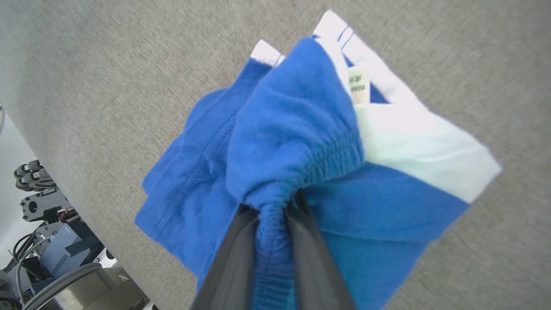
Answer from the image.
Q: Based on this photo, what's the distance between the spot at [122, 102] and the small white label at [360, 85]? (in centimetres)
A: Around 17 centimetres, point to point.
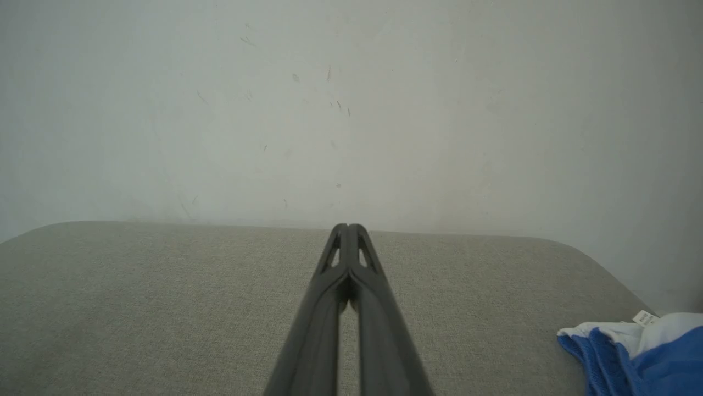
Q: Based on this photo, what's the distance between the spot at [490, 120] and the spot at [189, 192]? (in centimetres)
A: Around 67 centimetres, point to point.
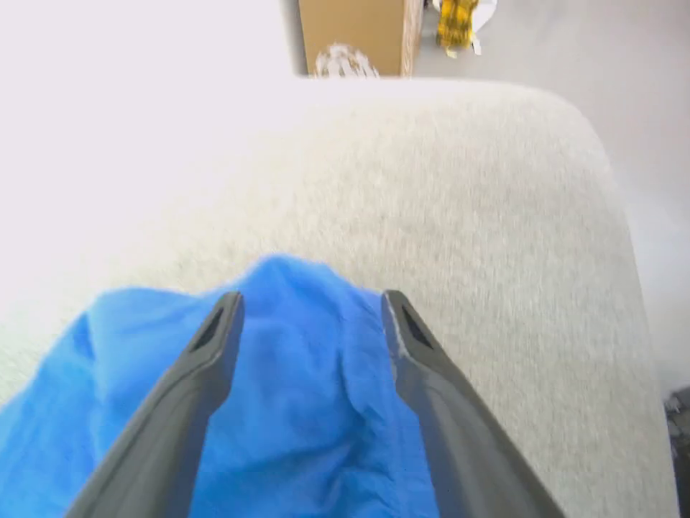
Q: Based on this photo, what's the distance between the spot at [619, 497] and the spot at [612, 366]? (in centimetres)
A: Around 7 centimetres, point to point.
